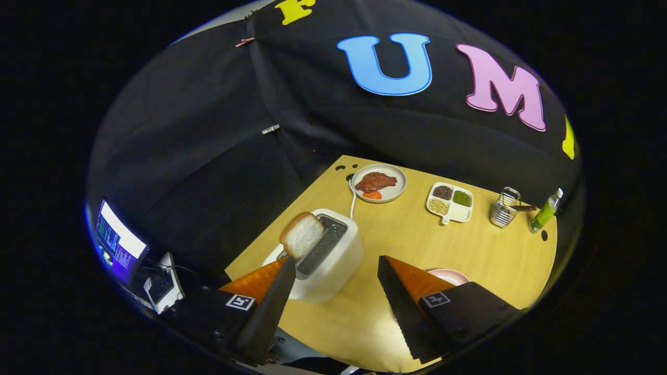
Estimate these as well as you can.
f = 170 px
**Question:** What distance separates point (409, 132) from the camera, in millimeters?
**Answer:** About 574mm.

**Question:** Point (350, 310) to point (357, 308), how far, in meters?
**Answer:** About 0.016m.

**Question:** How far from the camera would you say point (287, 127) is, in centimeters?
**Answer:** About 83.2cm.

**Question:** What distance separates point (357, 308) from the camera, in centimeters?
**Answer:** About 32.1cm.

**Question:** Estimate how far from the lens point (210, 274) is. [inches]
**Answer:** About 25.9in.

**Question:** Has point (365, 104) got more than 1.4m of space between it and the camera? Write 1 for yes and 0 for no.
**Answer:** 0

